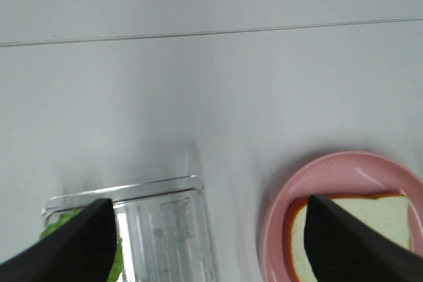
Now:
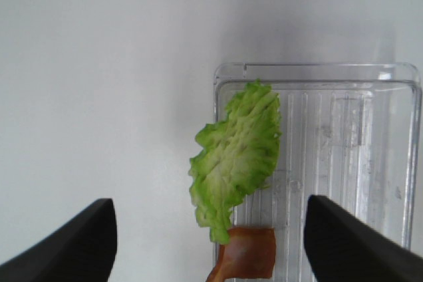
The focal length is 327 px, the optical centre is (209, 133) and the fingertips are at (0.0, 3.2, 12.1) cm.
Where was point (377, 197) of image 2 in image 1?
[211, 277]
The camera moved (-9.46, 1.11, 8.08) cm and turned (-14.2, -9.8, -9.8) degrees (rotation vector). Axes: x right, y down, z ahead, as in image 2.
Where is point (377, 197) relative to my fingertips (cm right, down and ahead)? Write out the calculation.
In image 1: (211, 277)
Lens distortion: small
With the camera's turn undone = (211, 277) rotated by (14.2, 9.8, 9.8) degrees = (249, 192)
Disparity in x = 249 - 377 = -128 px
Pixels from centre = 249 - 209 = 40 px
Depth = (focal length · move right - pixels from centre · move ahead) / disparity = (327 · (-9.46) - 40 · 8.08) / (-128) = (-3093.42 - 323.2) / (-128) = -3416.62 / (-128) = 26.7 cm
Right of the camera ≈ 13.6 cm
Down from the camera ≈ 5.1 cm
From the fingertips = (right, down, depth) - fingertips = (13.6, 5.1, 26.7) - (0.0, 3.2, 12.1) = (13.6, 1.9, 14.6) cm
Between the fingers? no
